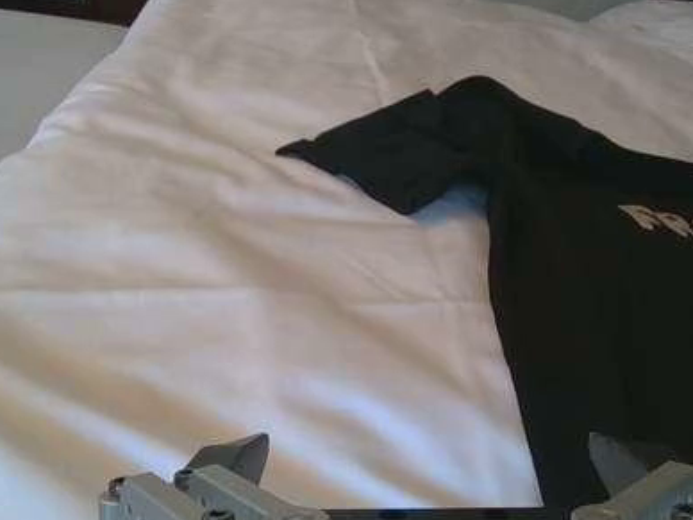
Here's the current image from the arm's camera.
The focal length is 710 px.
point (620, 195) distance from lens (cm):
60.3
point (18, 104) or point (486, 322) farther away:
point (18, 104)
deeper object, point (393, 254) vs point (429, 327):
point (393, 254)
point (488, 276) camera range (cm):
41.3
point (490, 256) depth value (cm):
43.1
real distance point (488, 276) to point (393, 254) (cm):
6.1
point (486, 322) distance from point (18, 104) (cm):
92.9
